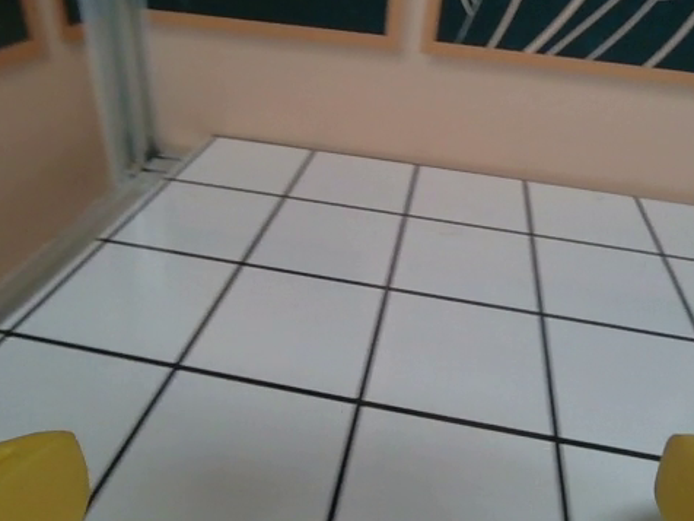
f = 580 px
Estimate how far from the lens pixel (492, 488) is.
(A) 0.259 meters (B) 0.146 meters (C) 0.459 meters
(A) 0.259 meters
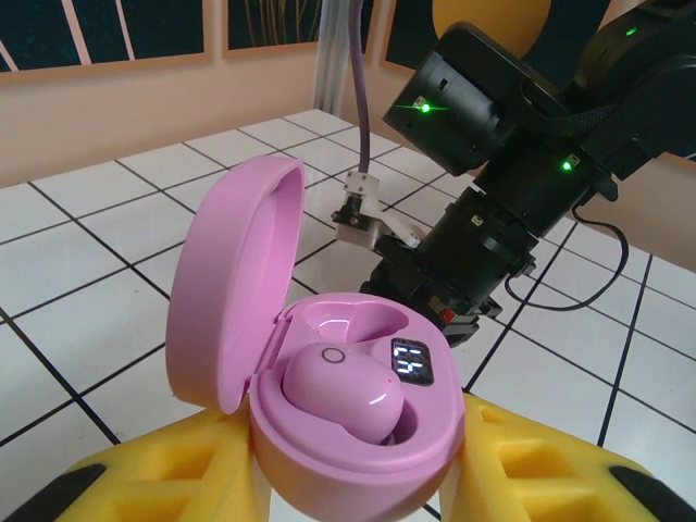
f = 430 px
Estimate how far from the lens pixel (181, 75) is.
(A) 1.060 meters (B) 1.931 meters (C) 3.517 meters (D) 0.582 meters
(D) 0.582 meters
